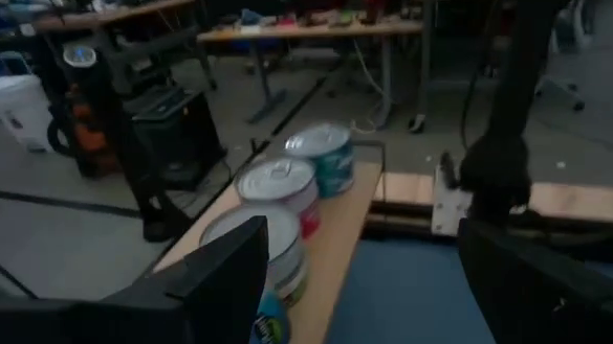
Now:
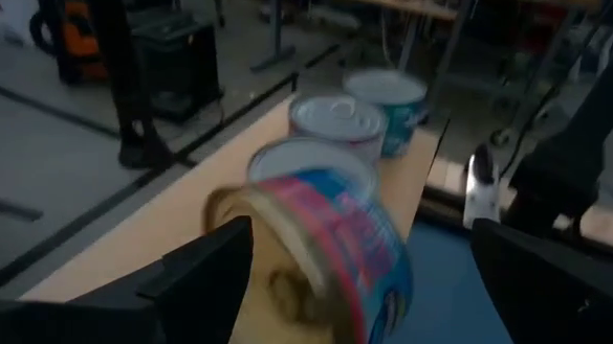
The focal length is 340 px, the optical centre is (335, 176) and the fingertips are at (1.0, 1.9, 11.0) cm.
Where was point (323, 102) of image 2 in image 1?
[263, 169]
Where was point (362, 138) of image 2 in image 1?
[291, 193]
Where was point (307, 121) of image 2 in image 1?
[250, 189]
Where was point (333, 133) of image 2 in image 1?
[271, 194]
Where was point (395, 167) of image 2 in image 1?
[342, 203]
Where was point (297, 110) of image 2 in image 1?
[241, 182]
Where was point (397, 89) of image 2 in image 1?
[327, 139]
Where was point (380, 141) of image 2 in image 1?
[312, 189]
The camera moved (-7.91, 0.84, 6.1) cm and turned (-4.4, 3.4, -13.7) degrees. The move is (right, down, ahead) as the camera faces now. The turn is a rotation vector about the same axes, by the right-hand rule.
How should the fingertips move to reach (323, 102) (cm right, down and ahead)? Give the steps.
Match in image 1: (263, 169)
Lens distortion: small
With the camera's turn undone = (263, 169) rotated by (4.4, -3.4, 13.7) degrees = (248, 123)
Shift in x = 248 - 323 = -75 px
Pixels from centre = 248 - 335 = -87 px
Depth = (focal length · move right - pixels from centre · move ahead) / shift = (340 · (-7.91) - (-87) · 6.1) / (-75) = (-2689.4 - (-530.7)) / (-75) = -2158.7 / (-75) = 28.8 cm
Right of the camera = (x - centre x) · depth / focal length = (323 - 335) · 28.8 / 340 = -1.0 cm
Down from the camera = (y - centre y) · depth / focal length = (102 - 176) · 28.8 / 340 = -6.3 cm
Offset = (right, down, depth) - fingertips = (-1.0, -6.3, 28.8) - (1.0, 1.9, 11.0) = (-2.0, -8.2, 17.8) cm
Between the fingers? no
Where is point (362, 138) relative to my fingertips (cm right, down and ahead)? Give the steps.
Match in image 1: (291, 193)
Lens distortion: small
With the camera's turn undone = (291, 193) rotated by (4.4, -3.4, 13.7) degrees = (271, 154)
Shift in x = 271 - 362 = -91 px
Pixels from centre = 271 - 335 = -64 px
Depth = (focal length · move right - pixels from centre · move ahead) / shift = (340 · (-7.91) - (-64) · 6.1) / (-91) = (-2689.4 - (-390.4)) / (-91) = -2299 / (-91) = 25.3 cm
Right of the camera = (x - centre x) · depth / focal length = (362 - 335) · 25.3 / 340 = 2.0 cm
Down from the camera = (y - centre y) · depth / focal length = (138 - 176) · 25.3 / 340 = -2.8 cm
Offset = (right, down, depth) - fingertips = (2.0, -2.8, 25.3) - (1.0, 1.9, 11.0) = (1.0, -4.7, 14.3) cm
Between the fingers? no
